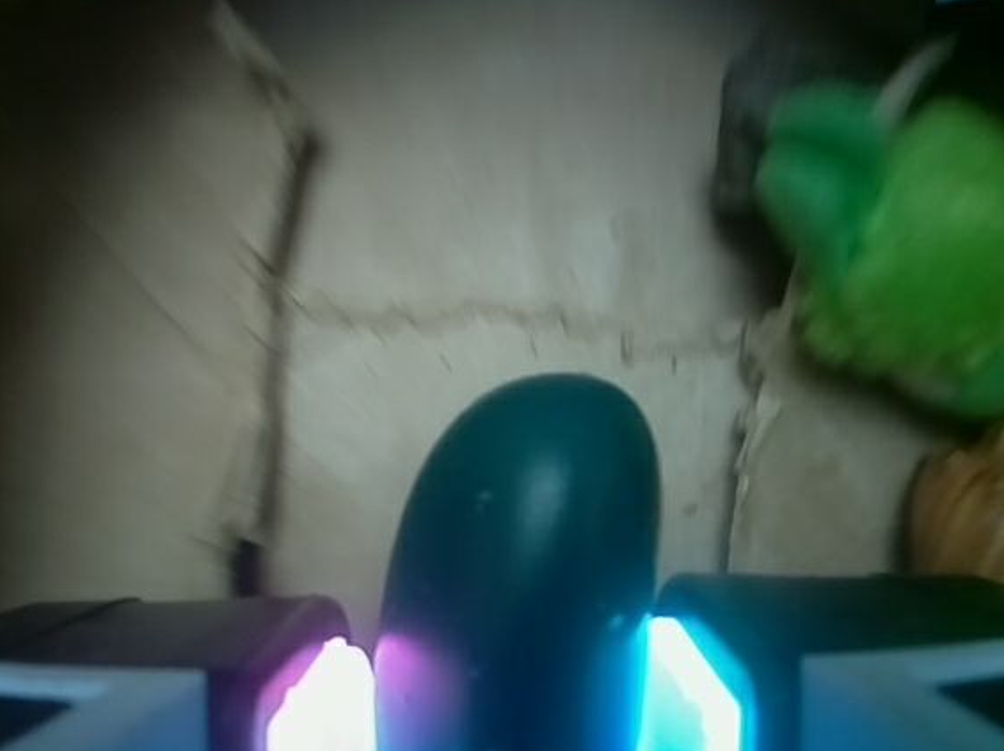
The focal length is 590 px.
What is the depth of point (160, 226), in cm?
12.7
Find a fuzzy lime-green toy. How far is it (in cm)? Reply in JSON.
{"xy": [923, 224], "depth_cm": 8.7}
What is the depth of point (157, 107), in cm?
12.7
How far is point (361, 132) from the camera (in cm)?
13.2
